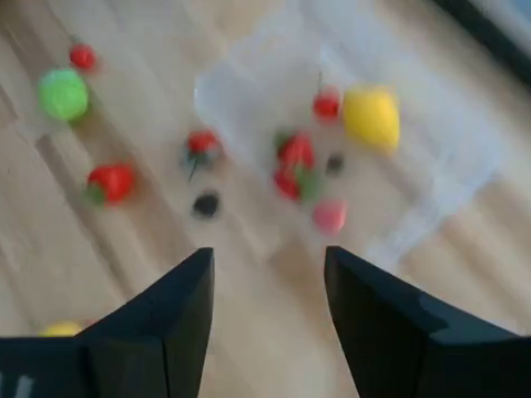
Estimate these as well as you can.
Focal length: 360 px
[request] A vertical line sweeps across the photo from right to left. Which does it reach last, the red cherry seen at (83, 57) or the yellow lemon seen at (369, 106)?
[reply] the red cherry
[request] If the yellow lemon were slid left in the camera's view with the gripper held still, would the two get closer?
[reply] yes
